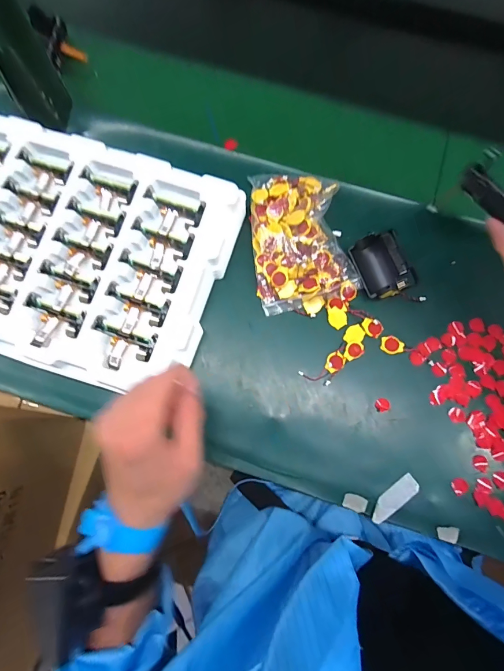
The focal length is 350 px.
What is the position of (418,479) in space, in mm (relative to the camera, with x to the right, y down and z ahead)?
(176, 153, 372)

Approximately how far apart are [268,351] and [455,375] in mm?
210

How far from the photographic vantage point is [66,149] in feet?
1.27

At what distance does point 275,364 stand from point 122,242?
0.21 metres

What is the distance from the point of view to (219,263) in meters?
0.40

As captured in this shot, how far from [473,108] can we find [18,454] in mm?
803

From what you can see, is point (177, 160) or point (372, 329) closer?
point (372, 329)

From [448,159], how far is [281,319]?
0.31m

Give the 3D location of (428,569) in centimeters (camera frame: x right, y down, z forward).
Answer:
(16.7, 22.1, 33.2)

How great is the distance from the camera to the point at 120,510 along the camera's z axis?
0.26 meters

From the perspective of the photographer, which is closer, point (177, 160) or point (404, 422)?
point (404, 422)

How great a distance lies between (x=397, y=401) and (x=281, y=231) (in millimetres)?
229

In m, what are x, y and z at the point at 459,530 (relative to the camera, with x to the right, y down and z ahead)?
(0.212, 0.200, 0.360)

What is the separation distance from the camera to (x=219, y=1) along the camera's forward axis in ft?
1.98

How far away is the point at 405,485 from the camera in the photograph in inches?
14.59

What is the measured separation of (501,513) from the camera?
36.2 cm

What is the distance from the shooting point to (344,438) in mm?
381

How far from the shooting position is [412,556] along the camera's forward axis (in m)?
0.35

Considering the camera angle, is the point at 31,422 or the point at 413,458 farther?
the point at 31,422

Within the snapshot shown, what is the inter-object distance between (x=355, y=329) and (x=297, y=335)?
67 millimetres

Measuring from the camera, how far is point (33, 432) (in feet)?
1.40
